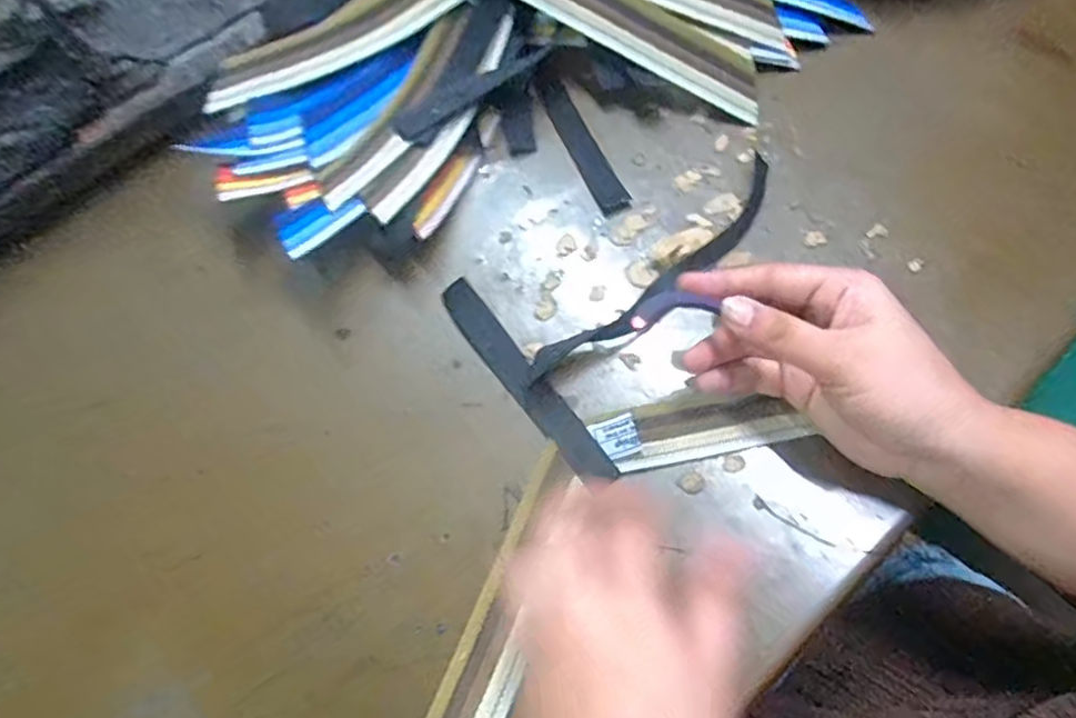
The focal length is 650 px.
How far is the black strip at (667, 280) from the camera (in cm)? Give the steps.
Edges: (532, 379), (768, 164)
Real span ≈ 17.2 cm
Span in the image = √((768 - 532)² + (379 - 164)²) = 319 px
Depth = focal length · real span / span in the image = 650 · 17.2 / 319 = 35.0 cm
